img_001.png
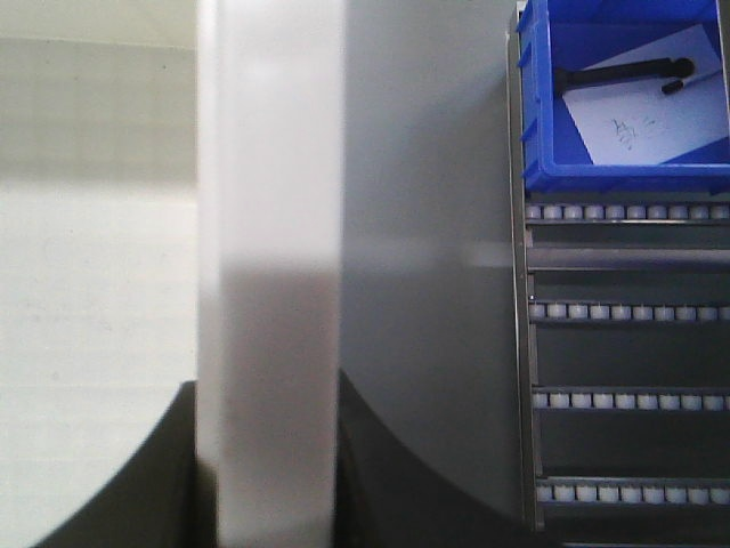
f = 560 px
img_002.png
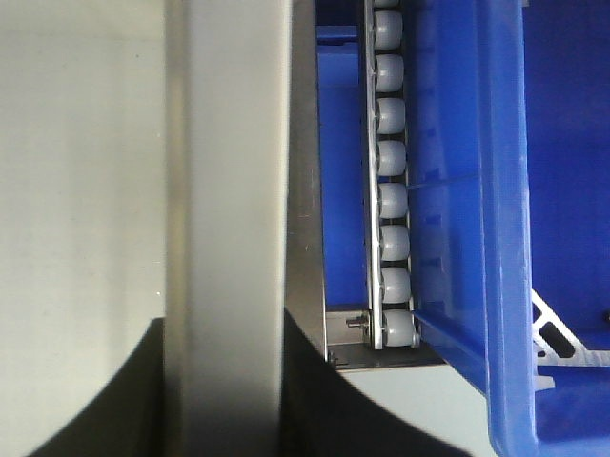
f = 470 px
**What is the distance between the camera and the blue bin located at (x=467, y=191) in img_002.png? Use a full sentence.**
The scene depth at the blue bin located at (x=467, y=191) in img_002.png is 256 millimeters.

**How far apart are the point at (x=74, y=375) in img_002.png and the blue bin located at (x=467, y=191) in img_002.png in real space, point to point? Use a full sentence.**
The blue bin located at (x=467, y=191) in img_002.png lies at a distance from the point at (x=74, y=375) in img_002.png of about 253 millimeters.

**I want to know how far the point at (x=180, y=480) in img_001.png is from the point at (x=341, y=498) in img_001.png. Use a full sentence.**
The direct distance between the point at (x=180, y=480) in img_001.png and the point at (x=341, y=498) in img_001.png works out to 23 millimeters.

